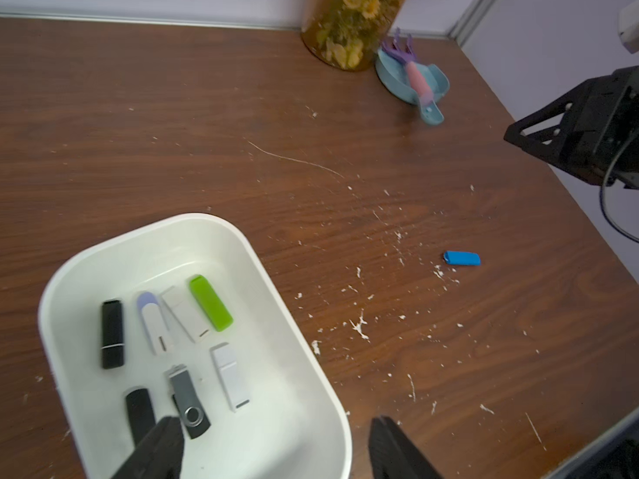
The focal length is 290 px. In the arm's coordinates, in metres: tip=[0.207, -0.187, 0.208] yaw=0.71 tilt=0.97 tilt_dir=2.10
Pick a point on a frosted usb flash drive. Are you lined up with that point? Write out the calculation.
Frosted usb flash drive: pixel (175, 298)
Going straight down, the gripper lands at: (224, 414)
Gap right in the image ≈ -0.056 m
Gap up in the image ≈ 0.094 m
Image right, in the arm's axes = (cos(yaw), sin(yaw)) = (cos(0.71), sin(0.71)) = (0.758, 0.652)
Image up, in the arm's axes = (-sin(yaw), cos(yaw)) = (-0.652, 0.758)
Move = gap right × image right + gap up × image up = -0.056 × (0.758, 0.652) + 0.094 × (-0.652, 0.758) = (-0.104, 0.035) m
New position = tip + move = (0.207, -0.187) + (-0.104, 0.035) = (0.103, -0.152) m
Length of the move = √((-0.104)² + 0.035²) = 0.110 m
Lined up (within 0.02 m)? 0.110 ≥ 0.02, so no
